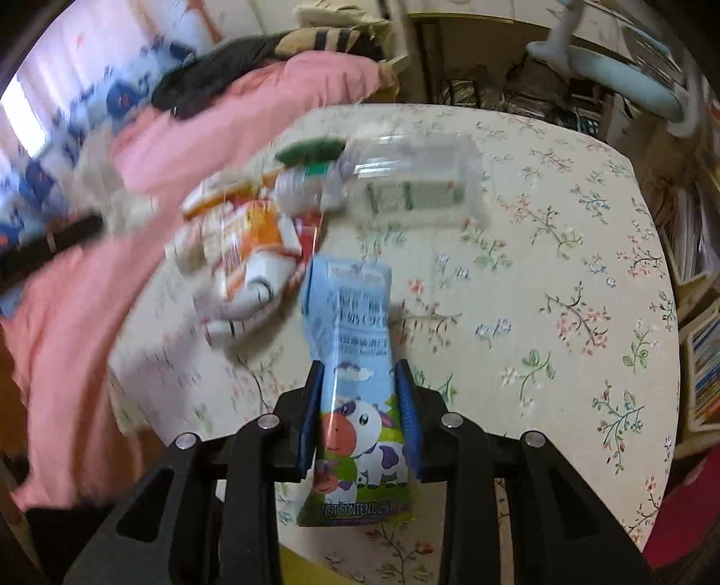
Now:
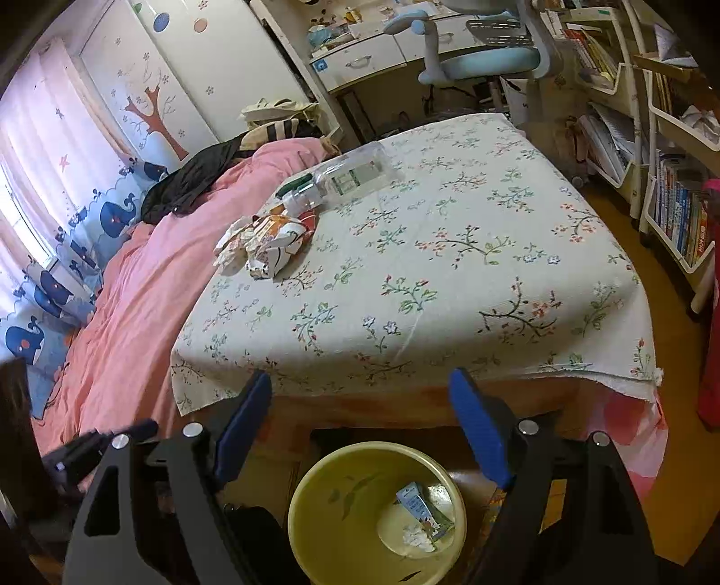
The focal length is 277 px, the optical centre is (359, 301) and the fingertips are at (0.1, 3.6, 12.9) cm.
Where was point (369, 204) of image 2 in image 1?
[416, 259]
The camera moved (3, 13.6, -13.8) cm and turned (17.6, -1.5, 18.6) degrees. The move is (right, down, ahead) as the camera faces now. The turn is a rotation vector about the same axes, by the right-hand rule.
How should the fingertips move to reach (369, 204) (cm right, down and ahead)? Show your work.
In image 1: (416, 259)
Lens distortion: small
Corrected for the turn = (416, 259) rotated by (-17.6, 1.5, -18.6) degrees = (420, 326)
Parallax in y = 326 - 204 = 122 px
Pixels from centre = 326 - 301 = 25 px
Depth = (focal length * move down - pixels from centre * move ahead) / parallax = (277 * 13.6 - 25 * (-13.8)) / 122 = (3767.2 - (-345)) / 122 = 4112.2 / 122 = 33.7 cm
Right of the camera ≈ 1.3 cm
Down from the camera ≈ -12.5 cm
Offset = (right, down, depth) - fingertips = (1.3, -12.5, 33.7) - (0.1, 3.6, 12.9) = (1.2, -16.1, 20.8) cm
Would closing now pinch that exact spot? no
